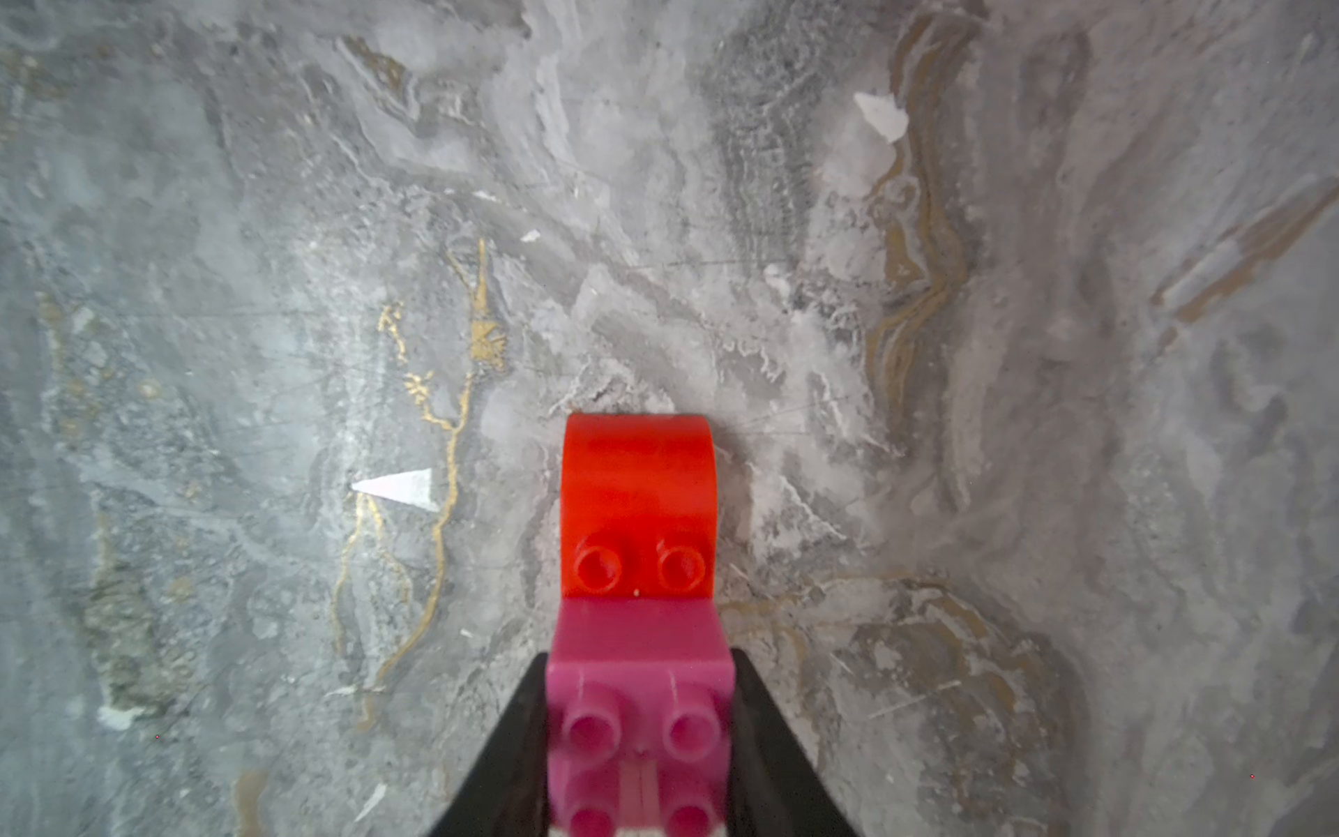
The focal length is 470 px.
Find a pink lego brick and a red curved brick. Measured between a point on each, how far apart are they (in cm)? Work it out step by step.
Pink lego brick: pixel (636, 695), depth: about 7.5 cm
Red curved brick: pixel (636, 500), depth: about 9.0 cm
Difference in the image plane: about 2.7 cm
Depth difference = 9.0 - 7.5 = 1.5 cm
Total distance = sqrt(difference in the image plane^2 + depth difference^2) = sqrt(2.7^2 + 1.5^2) = 3.1 cm
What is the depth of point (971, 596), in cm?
12.2
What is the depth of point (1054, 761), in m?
0.13
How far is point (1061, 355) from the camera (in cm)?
11.2
